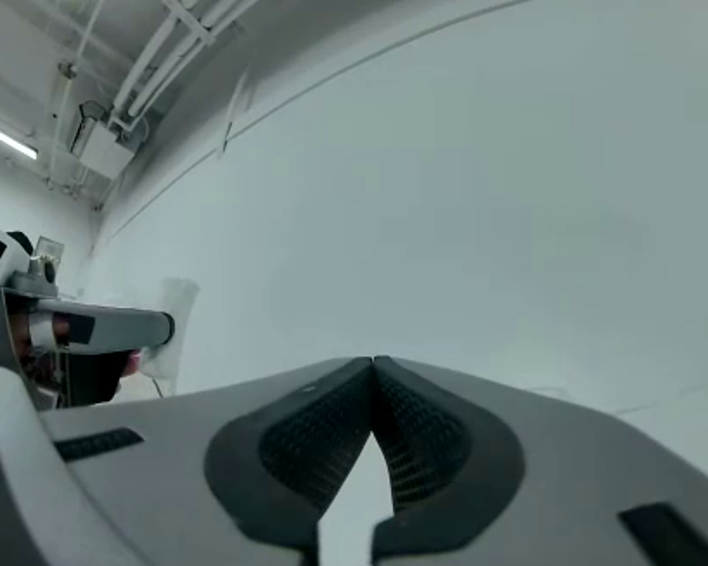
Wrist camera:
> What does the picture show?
A gripper with dark, textured fingers faces a large pale wall, with pipes overhead and some equipment on the left.
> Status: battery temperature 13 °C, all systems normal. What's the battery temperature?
The battery temperature is 13 °C.
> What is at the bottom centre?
A pair of gripper fingers
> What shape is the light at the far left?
A long, thin strip
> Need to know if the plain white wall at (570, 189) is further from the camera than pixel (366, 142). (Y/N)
N.
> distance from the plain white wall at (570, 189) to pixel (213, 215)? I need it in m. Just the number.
1.231
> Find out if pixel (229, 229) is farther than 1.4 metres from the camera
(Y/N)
N.
